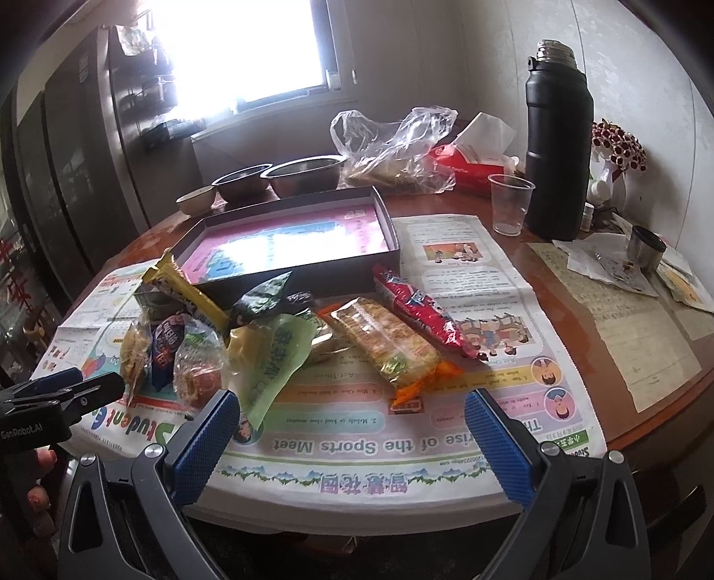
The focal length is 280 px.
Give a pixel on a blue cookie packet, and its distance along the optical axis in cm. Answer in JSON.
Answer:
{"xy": [168, 344], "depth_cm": 20.2}

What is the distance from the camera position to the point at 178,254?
342 mm

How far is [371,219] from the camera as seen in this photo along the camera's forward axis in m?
0.37

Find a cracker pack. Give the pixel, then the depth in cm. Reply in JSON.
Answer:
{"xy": [388, 344], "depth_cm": 17.6}

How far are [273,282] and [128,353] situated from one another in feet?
0.49

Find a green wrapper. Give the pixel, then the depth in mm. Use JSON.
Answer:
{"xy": [272, 357], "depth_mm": 184}

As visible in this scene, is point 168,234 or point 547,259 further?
point 168,234

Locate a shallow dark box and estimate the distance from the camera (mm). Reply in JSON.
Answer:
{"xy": [339, 268], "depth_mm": 238}

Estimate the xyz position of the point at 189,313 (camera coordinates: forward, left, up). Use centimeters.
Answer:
(22.3, 15.3, -0.1)

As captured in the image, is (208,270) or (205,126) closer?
(208,270)

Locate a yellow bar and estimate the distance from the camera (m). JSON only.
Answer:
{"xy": [188, 290], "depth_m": 0.211}

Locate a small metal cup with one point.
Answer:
(647, 248)

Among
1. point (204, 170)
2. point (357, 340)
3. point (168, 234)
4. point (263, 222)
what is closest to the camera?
point (357, 340)

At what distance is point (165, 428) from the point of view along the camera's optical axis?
0.16m

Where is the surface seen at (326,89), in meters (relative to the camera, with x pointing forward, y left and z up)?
(1.075, 0.144, 1.166)

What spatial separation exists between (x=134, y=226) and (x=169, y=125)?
1.454 feet

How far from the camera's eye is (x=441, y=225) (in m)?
0.35

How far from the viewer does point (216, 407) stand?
0.09 metres

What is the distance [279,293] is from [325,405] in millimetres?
88

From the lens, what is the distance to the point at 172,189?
3.302 feet

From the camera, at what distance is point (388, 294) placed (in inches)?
8.54

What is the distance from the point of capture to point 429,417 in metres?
0.16

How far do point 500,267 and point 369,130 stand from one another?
37.1 centimetres
